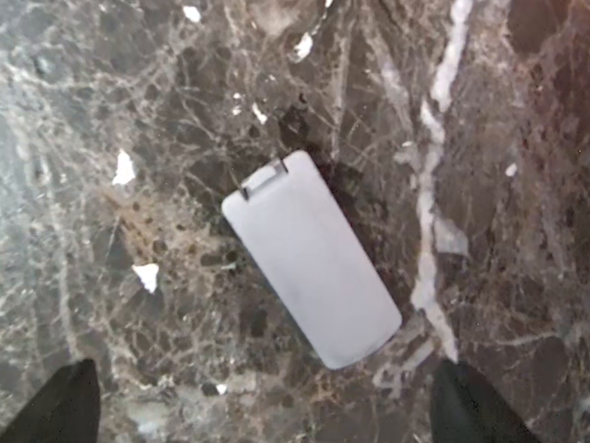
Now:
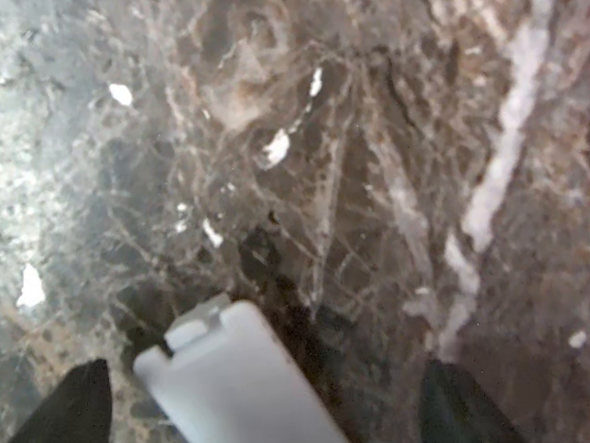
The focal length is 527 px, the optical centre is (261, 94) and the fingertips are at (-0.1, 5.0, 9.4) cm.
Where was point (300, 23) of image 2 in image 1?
out of view
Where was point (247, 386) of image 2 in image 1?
[294, 216]
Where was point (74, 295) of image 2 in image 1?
[157, 171]
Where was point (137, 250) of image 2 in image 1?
[204, 131]
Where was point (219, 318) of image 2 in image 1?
[283, 164]
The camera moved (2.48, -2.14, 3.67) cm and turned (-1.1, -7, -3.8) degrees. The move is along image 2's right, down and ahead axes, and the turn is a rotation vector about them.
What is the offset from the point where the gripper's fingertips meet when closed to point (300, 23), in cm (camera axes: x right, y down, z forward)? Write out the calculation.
Match in image 1: out of view, so can't triangulate
Depth ~ 8.9 cm
Right of the camera = (x - centre x) * depth / focal length = (300 - 261) * 8.9 / 527 = 0.7 cm
Down from the camera = (y - centre y) * depth / focal length = (23 - 94) * 8.9 / 527 = -1.2 cm
Offset = (right, down, depth) - fingertips = (0.7, -1.2, 8.9) - (-0.1, 5.0, 9.4) = (0.8, -6.2, -0.5) cm
Would closing now pinch that exact spot? no
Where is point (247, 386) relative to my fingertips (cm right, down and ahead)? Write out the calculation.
Match in image 1: (294, 216)
Lens distortion: small
Corrected for the turn = (294, 216) rotated by (1.1, 7, 3.8) degrees = (351, 211)
Parallax in y = 211 - 386 = -175 px
Pixels from centre = 211 - 94 = 117 px
Depth = (focal length * move down - pixels from centre * move ahead) / parallax = (527 * (-2.14) - 117 * 3.67) / (-175) = (-1127.78 - 429.39) / (-175) = -1557.17 / (-175) = 8.9 cm
Right of the camera ~ -0.2 cm
Down from the camera ~ 4.6 cm
Offset = (right, down, depth) - fingertips = (-0.2, 4.6, 8.9) - (-0.1, 5.0, 9.4) = (-0.1, -0.4, -0.5) cm
Would closing now pinch that exact spot? yes
